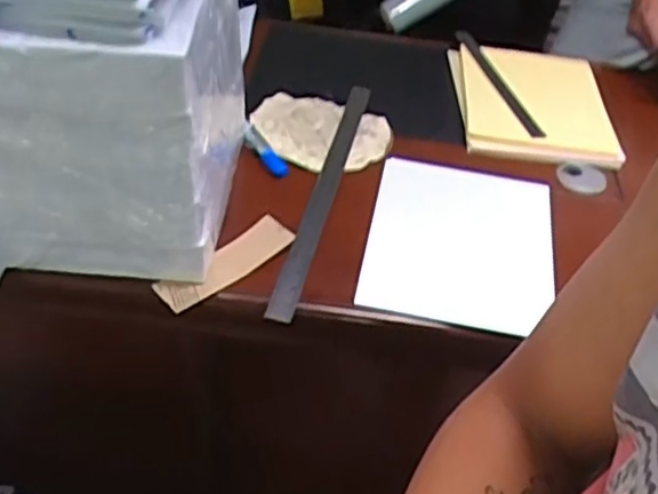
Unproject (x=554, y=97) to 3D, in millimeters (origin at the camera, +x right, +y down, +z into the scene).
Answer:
(367, -243, 1196)

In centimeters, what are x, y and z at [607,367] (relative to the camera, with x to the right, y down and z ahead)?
(12.5, 5.4, 33.1)

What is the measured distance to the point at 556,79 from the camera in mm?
1190

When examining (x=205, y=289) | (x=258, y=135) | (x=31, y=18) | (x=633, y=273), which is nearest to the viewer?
(x=633, y=273)

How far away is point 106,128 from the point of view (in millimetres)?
647

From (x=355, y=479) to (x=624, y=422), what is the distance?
2.768ft

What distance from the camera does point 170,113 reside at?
0.63 metres

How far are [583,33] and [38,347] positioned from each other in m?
1.02

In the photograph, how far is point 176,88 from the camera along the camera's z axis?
1.954 ft

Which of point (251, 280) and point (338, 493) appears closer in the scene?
point (251, 280)

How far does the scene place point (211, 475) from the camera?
41.94 inches

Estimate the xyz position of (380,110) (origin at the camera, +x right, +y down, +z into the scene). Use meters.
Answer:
(0.069, -0.182, 0.982)

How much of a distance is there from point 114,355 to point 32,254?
0.647ft

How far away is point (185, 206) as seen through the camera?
0.70 metres

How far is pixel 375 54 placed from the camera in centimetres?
101.5

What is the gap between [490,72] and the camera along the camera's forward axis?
110.9 centimetres

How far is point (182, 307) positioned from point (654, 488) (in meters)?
0.59

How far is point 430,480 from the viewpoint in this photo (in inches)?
15.22

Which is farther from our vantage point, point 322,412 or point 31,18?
point 322,412

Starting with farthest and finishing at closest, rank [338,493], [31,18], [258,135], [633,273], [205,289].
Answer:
[338,493] > [258,135] > [205,289] > [31,18] > [633,273]

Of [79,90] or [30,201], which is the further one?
[30,201]

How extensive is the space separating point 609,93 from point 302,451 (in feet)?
2.38

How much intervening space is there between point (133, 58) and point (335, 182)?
35.9 centimetres
